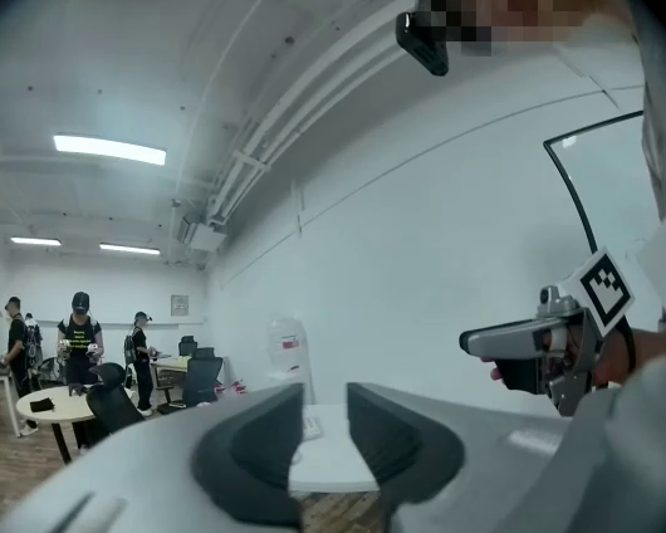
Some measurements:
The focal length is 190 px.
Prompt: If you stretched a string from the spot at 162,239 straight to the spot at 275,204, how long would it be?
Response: 10.8 feet

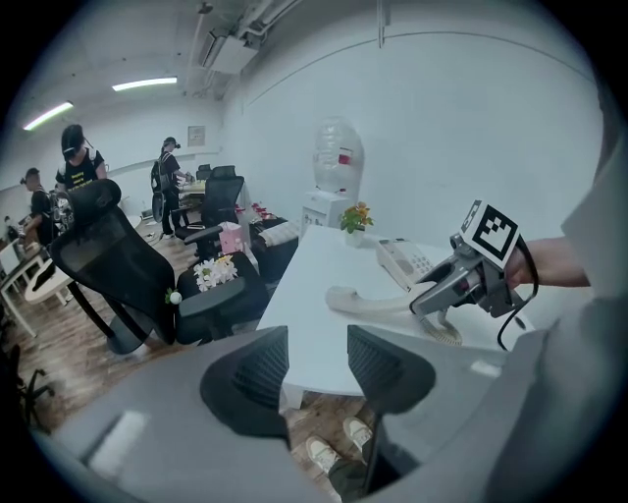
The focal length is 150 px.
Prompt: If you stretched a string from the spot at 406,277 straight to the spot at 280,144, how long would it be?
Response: 6.2 feet

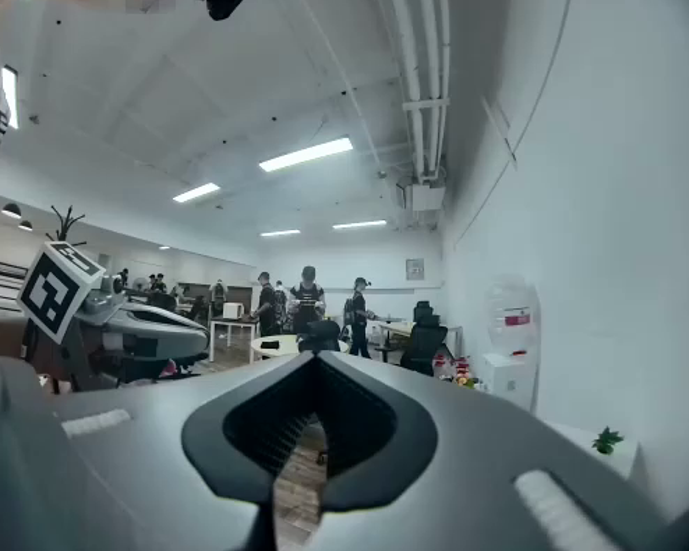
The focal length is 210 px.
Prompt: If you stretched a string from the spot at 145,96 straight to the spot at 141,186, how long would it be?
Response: 8.5 feet

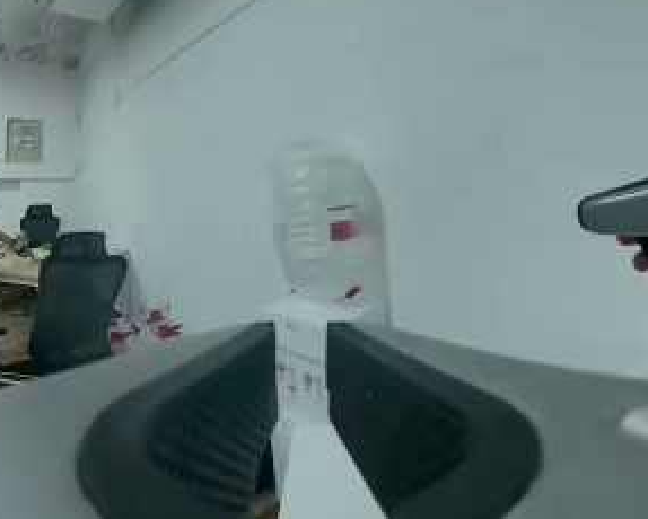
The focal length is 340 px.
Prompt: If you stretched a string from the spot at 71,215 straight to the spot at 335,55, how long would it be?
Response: 14.1 feet

